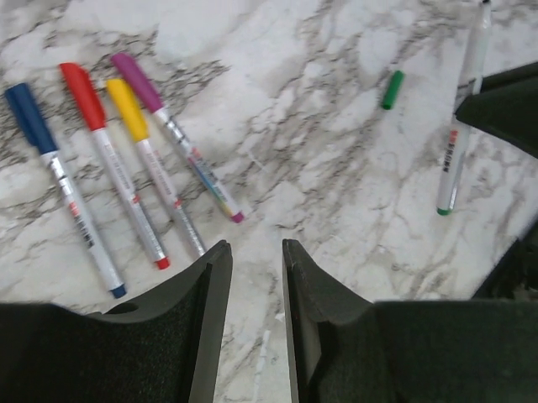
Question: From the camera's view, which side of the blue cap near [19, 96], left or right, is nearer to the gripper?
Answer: right

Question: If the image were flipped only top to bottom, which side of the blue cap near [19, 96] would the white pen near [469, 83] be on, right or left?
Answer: right

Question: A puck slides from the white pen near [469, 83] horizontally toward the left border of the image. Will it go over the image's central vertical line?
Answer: yes

